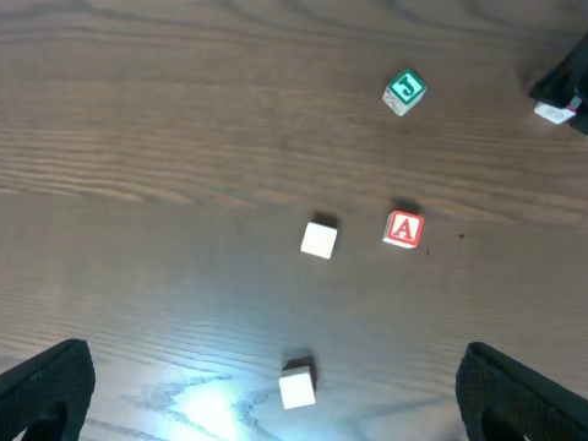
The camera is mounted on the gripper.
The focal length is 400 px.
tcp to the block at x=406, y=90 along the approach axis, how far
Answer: Estimated 0.355 m.
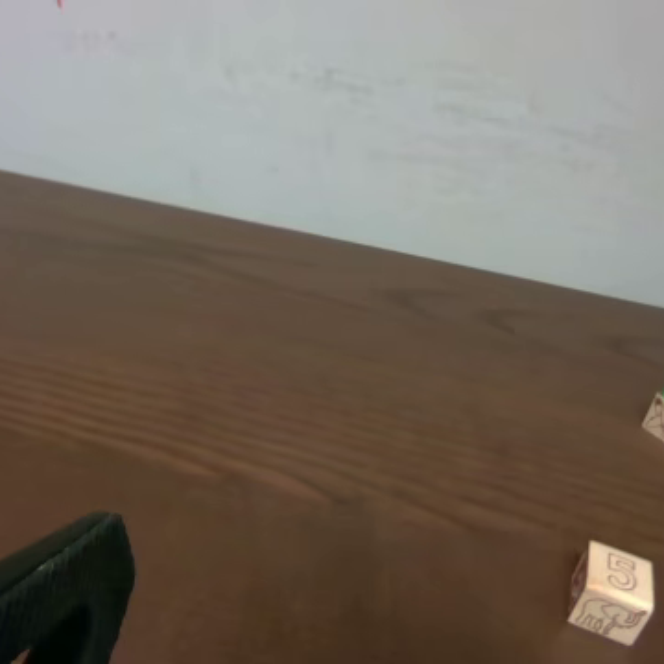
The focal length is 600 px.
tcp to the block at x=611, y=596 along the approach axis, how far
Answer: Estimated 0.116 m.
